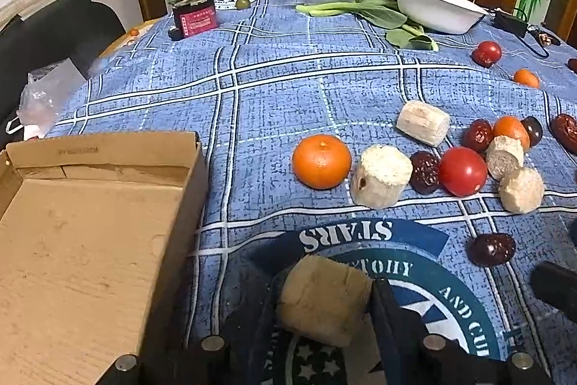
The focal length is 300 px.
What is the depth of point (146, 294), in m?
0.125
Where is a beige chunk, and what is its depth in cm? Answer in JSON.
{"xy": [322, 299], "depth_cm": 10.6}
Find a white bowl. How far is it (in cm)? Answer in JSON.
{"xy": [436, 5], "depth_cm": 30.3}
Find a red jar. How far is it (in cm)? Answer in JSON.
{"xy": [196, 19], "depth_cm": 30.4}
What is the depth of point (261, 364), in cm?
8.3
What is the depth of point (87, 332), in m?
0.105
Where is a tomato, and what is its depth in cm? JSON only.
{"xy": [463, 171], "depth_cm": 15.8}
